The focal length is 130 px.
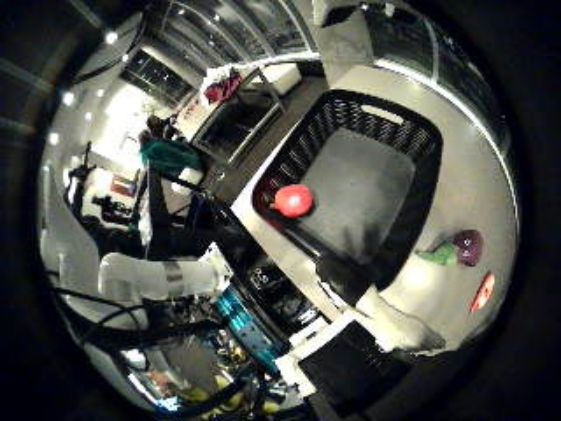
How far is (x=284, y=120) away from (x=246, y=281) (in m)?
1.618

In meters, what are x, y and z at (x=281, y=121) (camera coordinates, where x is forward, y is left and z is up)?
(1.393, -0.039, 1.010)

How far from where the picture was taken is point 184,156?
140.3 centimetres

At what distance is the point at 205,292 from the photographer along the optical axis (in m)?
0.315

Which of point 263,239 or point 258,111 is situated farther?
point 258,111

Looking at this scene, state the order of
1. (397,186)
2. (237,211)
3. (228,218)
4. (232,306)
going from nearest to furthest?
(397,186), (232,306), (237,211), (228,218)

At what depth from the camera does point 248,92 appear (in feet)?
6.443

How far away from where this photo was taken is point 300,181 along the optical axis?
1.235 ft

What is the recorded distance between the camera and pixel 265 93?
5.652 ft

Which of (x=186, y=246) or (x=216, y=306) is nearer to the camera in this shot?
(x=216, y=306)

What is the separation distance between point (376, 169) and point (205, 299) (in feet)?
2.128

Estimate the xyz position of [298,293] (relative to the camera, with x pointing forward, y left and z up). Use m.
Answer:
(0.604, -0.108, -0.447)

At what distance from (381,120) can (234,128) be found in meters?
2.057

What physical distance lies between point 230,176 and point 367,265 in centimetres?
159.9

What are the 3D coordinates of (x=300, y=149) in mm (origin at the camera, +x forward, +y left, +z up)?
(312, -56, 143)

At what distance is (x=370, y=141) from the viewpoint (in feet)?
0.999

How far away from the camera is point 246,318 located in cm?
29.1

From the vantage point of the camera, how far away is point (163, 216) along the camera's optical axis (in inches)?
18.83

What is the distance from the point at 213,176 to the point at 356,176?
183.3 centimetres

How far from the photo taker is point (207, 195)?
120.8 cm

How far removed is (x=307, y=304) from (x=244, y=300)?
0.426 metres

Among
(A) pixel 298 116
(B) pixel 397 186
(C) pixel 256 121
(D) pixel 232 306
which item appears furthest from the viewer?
(C) pixel 256 121

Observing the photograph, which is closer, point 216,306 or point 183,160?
point 216,306
